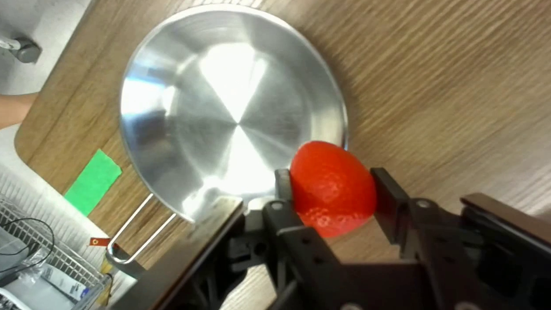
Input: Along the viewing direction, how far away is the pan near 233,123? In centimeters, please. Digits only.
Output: 21.2
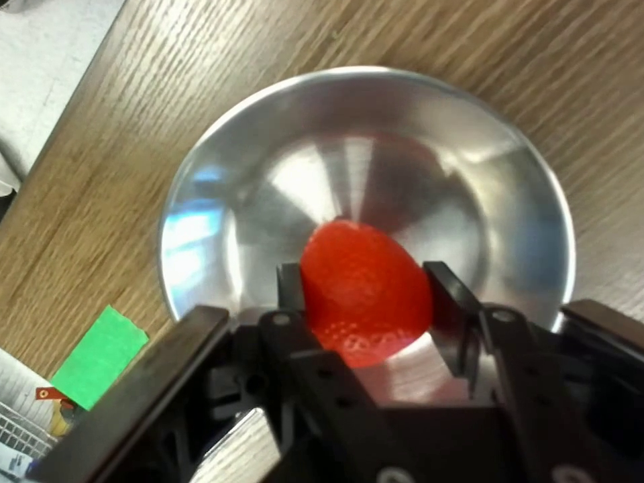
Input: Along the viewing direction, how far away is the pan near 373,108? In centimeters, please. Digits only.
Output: 16.3
